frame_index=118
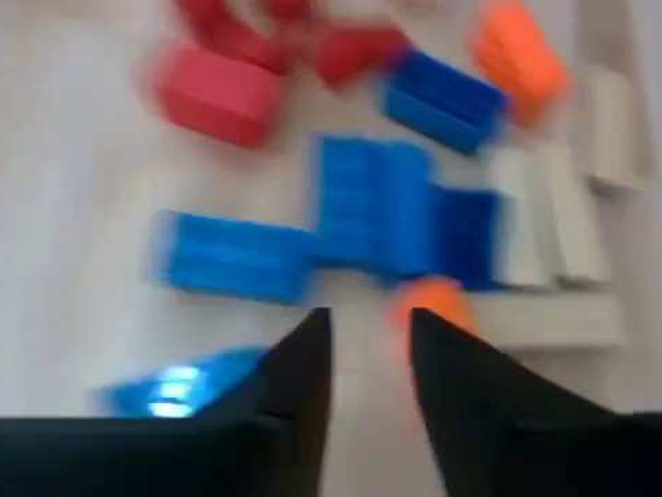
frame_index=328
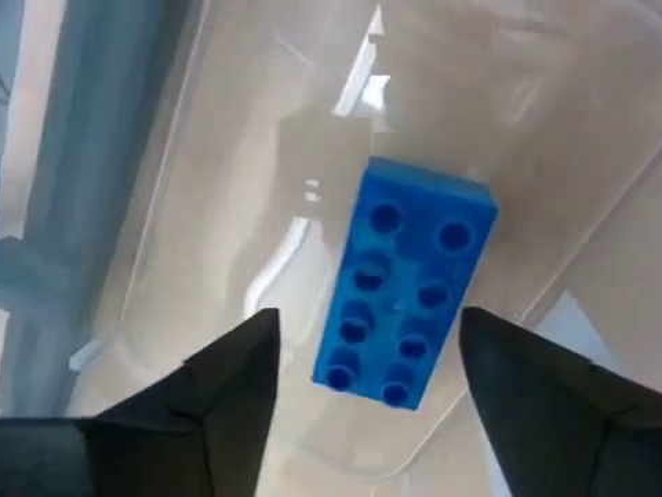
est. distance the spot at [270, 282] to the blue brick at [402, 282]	55 mm
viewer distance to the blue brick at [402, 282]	108 mm
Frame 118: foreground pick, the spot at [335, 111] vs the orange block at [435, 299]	The orange block at [435, 299]
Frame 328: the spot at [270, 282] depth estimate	148 mm
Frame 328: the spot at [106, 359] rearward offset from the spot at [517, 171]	57 mm
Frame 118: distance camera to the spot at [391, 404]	198 mm
